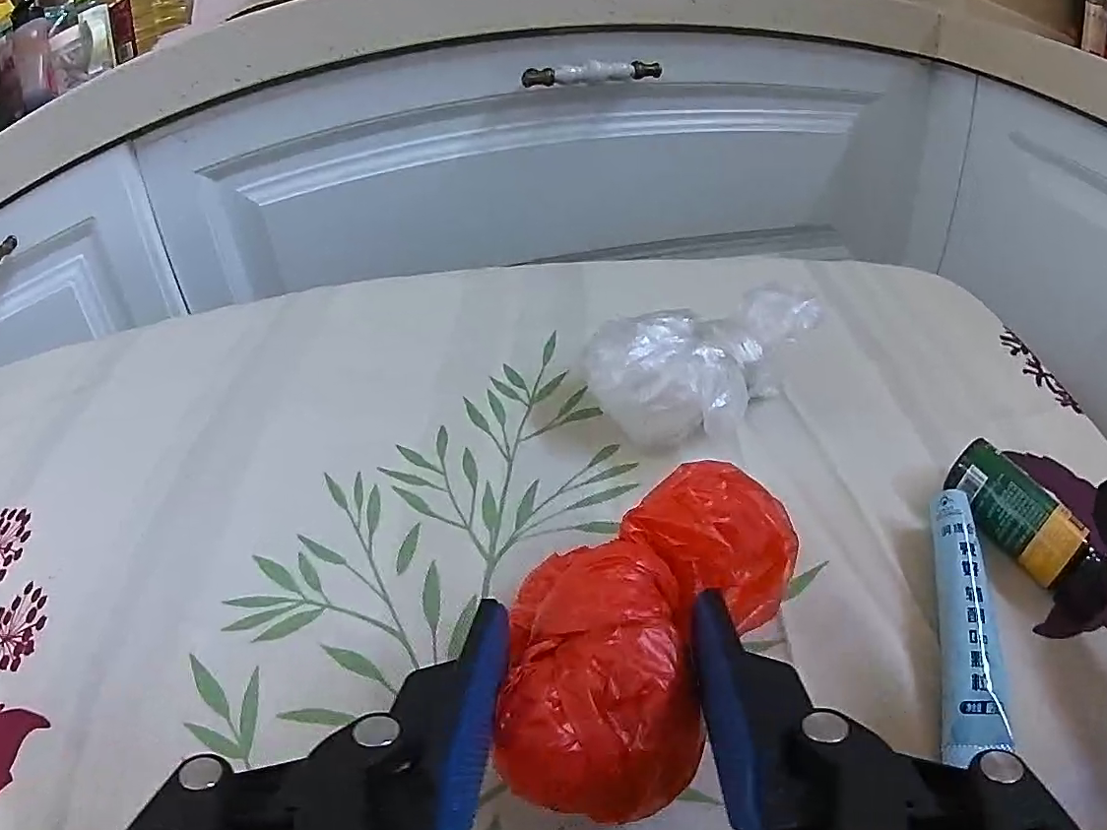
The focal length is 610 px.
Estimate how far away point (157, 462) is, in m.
0.203
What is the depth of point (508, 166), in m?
0.464
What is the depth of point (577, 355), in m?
0.241
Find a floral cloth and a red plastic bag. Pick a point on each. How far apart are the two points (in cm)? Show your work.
Floral cloth: at (149, 548), depth ≈ 17.0 cm
Red plastic bag: at (713, 521), depth ≈ 13.1 cm
Gap in the image plane ≈ 18.6 cm
Depth gap = 17.0 - 13.1 = 3.9 cm
Total distance = √(gap in the image plane² + depth gap²) = √(18.6² + 3.9²) = 19.0 cm
